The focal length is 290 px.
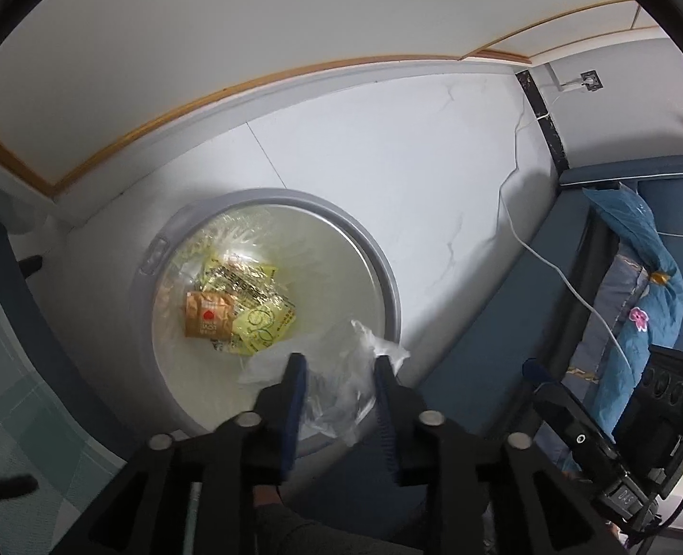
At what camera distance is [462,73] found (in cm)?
61.2

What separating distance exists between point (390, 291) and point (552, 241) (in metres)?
0.577

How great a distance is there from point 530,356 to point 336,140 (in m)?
0.456

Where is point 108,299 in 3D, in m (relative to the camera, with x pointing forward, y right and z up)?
(0.279, -0.288, -0.023)

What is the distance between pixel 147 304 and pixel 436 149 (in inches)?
22.59

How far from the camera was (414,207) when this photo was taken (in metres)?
0.510

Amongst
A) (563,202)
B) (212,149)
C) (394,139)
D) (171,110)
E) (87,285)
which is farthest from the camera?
(563,202)

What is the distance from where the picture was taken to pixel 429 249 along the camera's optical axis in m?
0.519

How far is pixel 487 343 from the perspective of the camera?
0.456 m

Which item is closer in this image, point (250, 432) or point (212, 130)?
point (250, 432)

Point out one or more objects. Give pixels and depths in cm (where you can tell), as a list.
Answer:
- brown wrapper [208,314]
- crumpled white plastic bag [338,378]: 11.3 cm
- round grey trash bin [386,278]: 27.6 cm

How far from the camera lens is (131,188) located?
288mm

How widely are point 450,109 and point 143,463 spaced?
0.756 metres

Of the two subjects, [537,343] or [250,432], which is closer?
[250,432]

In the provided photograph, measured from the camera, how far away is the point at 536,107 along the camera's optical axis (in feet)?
2.634

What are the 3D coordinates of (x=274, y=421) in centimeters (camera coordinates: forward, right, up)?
(7.2, -1.8, -3.9)

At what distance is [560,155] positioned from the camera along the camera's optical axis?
0.850 meters

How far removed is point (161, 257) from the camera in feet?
0.587
